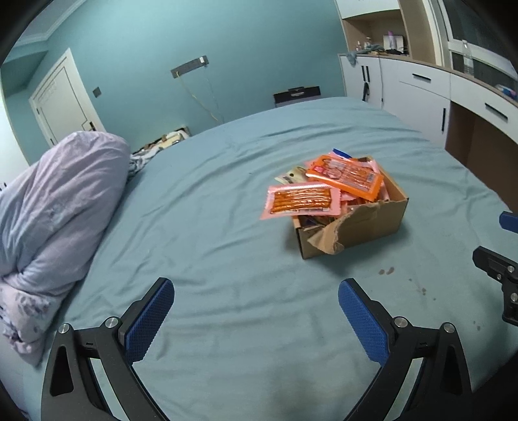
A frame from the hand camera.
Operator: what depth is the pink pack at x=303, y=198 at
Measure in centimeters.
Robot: 28.3 cm
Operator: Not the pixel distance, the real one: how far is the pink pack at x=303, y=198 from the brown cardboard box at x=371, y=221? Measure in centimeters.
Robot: 10.6 cm
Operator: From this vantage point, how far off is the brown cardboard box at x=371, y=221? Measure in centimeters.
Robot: 25.2 cm
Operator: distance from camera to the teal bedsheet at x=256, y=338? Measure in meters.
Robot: 0.239 m
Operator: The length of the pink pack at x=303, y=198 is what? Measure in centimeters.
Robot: 11.1 cm
